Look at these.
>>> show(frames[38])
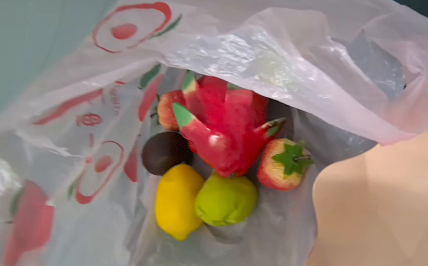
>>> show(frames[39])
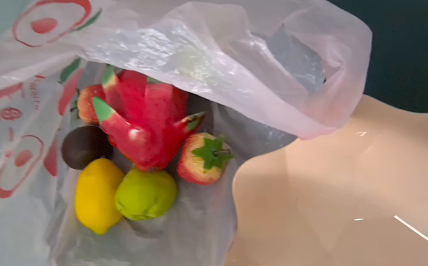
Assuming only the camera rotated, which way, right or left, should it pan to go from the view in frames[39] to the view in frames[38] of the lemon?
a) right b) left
b) left

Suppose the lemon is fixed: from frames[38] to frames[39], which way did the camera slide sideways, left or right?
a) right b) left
a) right

